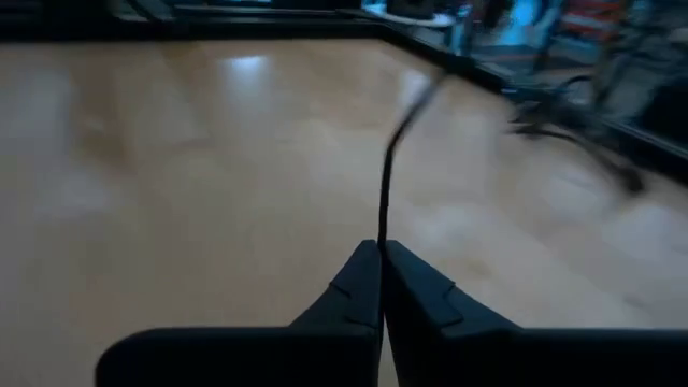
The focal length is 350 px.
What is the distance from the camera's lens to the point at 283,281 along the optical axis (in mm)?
144

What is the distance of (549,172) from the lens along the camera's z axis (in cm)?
24.7

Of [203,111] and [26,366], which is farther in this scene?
[203,111]

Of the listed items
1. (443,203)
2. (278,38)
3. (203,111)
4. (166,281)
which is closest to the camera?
(166,281)

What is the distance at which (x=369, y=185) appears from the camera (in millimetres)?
207

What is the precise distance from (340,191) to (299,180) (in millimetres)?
25

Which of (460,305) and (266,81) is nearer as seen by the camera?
(460,305)

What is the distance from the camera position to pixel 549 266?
17.0 centimetres

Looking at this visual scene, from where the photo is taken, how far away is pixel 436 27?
1499mm

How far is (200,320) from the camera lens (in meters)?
0.125

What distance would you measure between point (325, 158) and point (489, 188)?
0.346 feet

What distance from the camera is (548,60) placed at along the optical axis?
3118 mm

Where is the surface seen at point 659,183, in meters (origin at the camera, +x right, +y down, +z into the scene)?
(0.230, -0.008, 0.255)

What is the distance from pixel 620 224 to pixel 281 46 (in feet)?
1.226

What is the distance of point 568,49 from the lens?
11.450 ft

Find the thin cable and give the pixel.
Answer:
(385,185)

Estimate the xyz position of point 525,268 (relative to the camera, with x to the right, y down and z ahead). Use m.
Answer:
(0.085, 0.035, 0.167)

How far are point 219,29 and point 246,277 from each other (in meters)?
0.358
